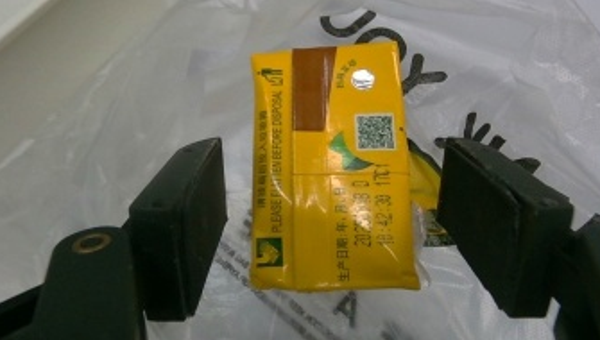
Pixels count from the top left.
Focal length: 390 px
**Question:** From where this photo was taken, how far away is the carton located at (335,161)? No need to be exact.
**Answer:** The carton located at (335,161) sits about 0.10m away.

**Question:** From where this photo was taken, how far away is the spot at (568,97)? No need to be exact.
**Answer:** The spot at (568,97) sits about 0.15m away.

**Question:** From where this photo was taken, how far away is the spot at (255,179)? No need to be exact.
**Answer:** The spot at (255,179) sits about 0.10m away.

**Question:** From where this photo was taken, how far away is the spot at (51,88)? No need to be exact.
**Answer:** The spot at (51,88) sits about 0.18m away.

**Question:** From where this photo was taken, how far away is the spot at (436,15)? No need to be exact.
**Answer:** The spot at (436,15) sits about 0.20m away.

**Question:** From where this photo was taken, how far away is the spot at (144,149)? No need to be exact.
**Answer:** The spot at (144,149) sits about 0.20m away.

